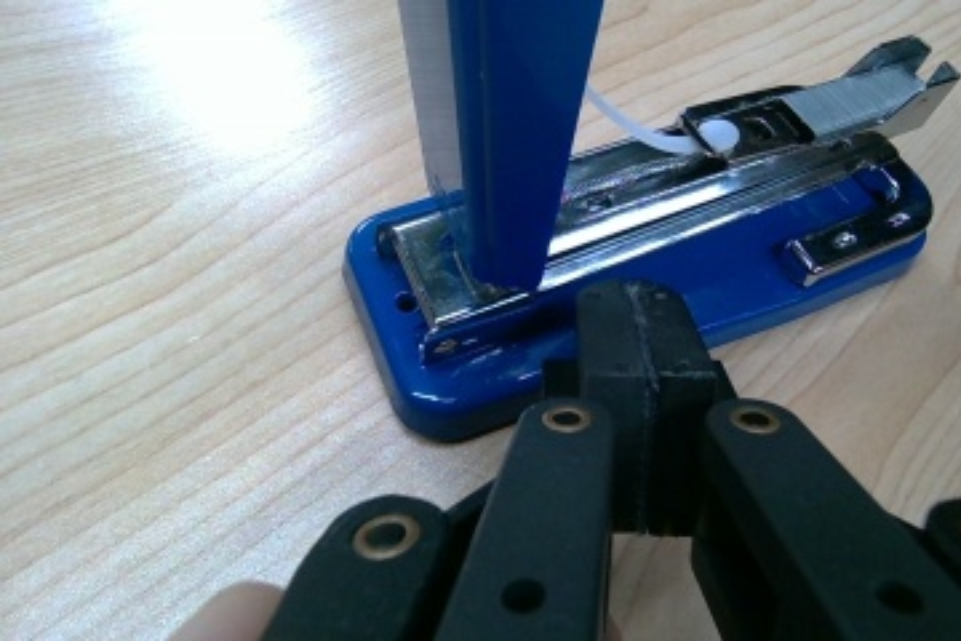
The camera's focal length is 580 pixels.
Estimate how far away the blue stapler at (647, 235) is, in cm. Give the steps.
Actual size ≈ 11.8 cm
Edges: (397, 206), (909, 266)
Size in the image = sqrt((909 - 397)^2 + (266 - 206)^2) = 516 px
Depth = focal length * actual size / size in the image = 580 * 11.8 / 516 = 13.3 cm
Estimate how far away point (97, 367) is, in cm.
10.5
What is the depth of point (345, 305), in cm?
11.8
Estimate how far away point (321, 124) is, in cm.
14.5
